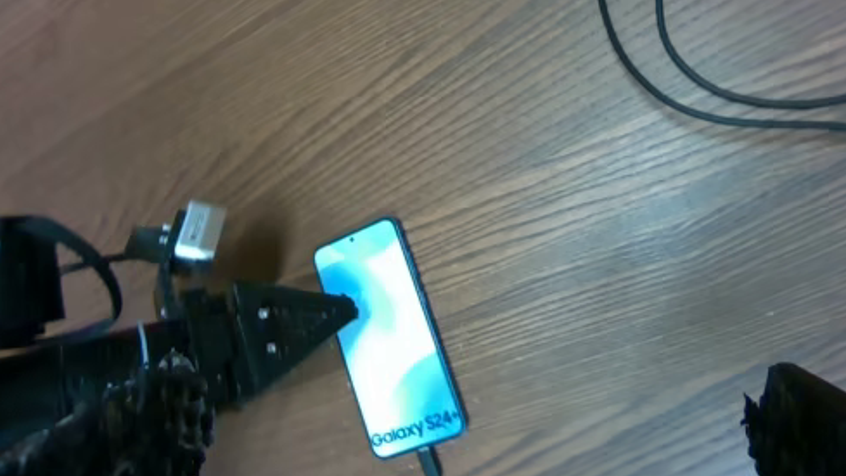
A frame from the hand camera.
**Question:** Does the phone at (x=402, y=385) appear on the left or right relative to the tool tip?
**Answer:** The phone lies to the gripper's left.

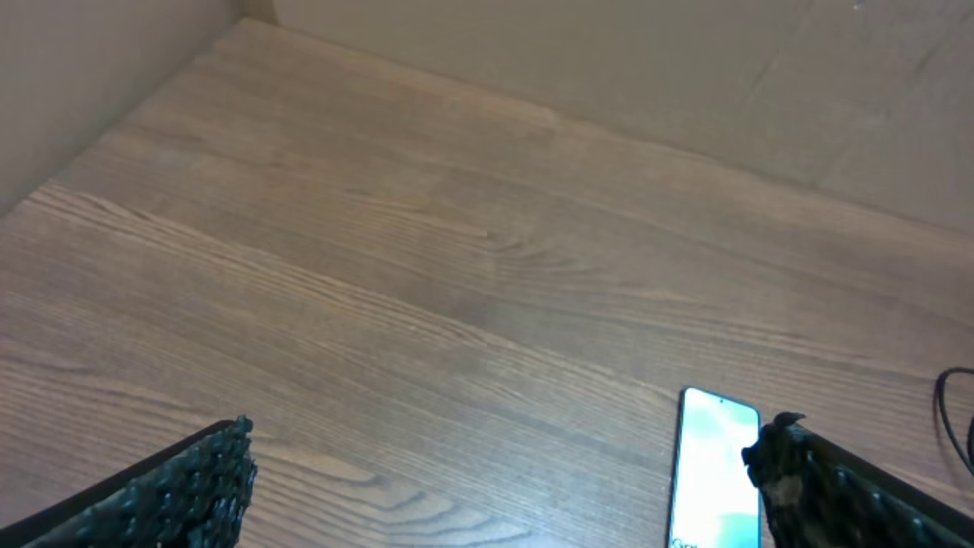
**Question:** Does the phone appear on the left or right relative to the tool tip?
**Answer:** The phone lies to the gripper's right.

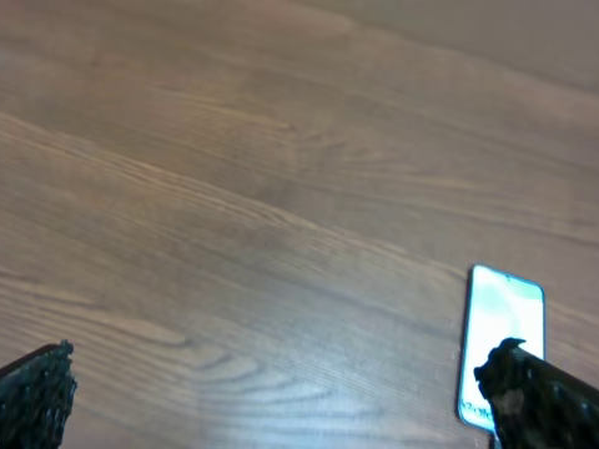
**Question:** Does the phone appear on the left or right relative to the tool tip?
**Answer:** The phone lies to the gripper's right.

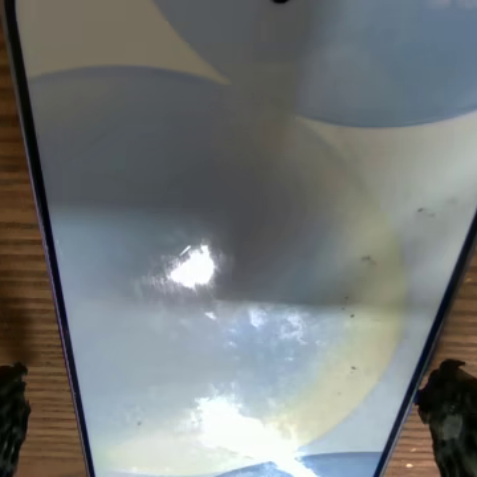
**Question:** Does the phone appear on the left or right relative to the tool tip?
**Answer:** The phone lies to the gripper's right.

